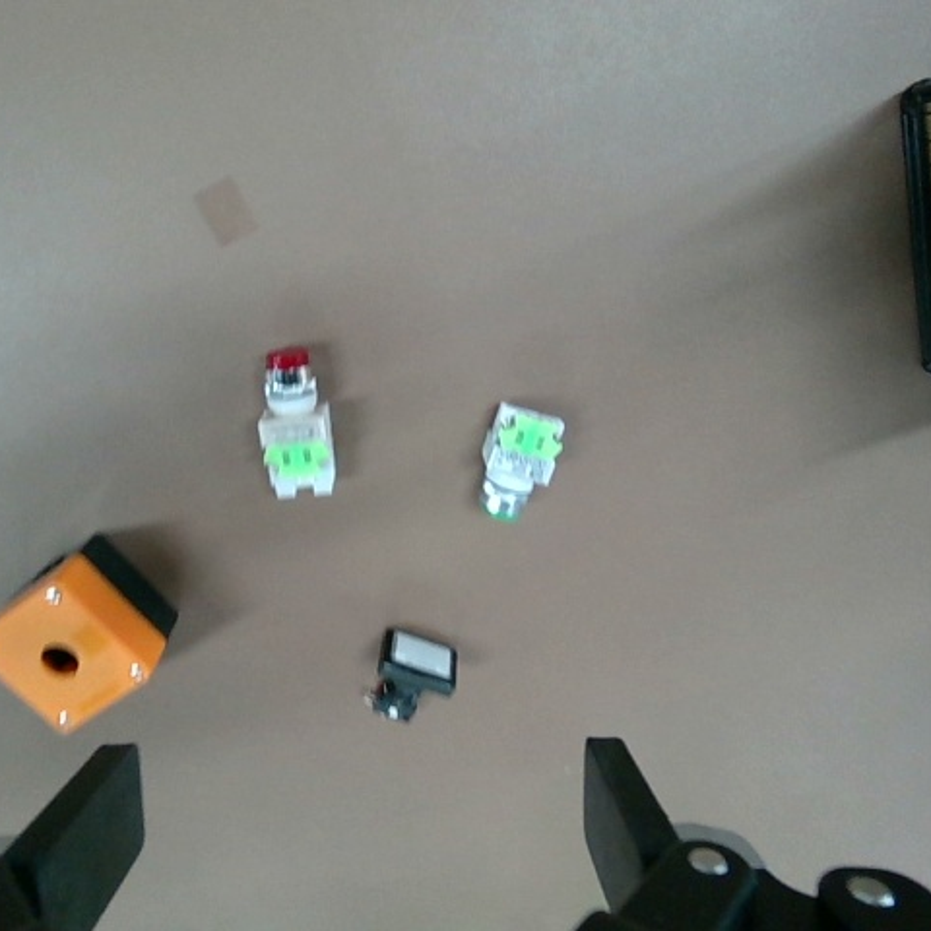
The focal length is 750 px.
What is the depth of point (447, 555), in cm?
47.4
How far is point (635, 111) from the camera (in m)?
0.379
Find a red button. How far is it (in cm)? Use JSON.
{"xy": [295, 433], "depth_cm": 41.3}
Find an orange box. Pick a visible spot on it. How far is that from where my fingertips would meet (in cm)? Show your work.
Where the fingertips would meet: at (368, 758), depth ≈ 16.4 cm
Orange box: at (72, 631), depth ≈ 41.9 cm
Forward = object depth - fingertip depth = 41.9 - 16.4 = 25.5 cm
Right of the fingertips ≈ -18.1 cm
Down from the fingertips ≈ 2.6 cm
Straight-line distance = √(forward² + right² + down²) = √(25.5² + (-18.1)² + 2.6²) = 31.4 cm
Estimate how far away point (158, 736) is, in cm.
52.3
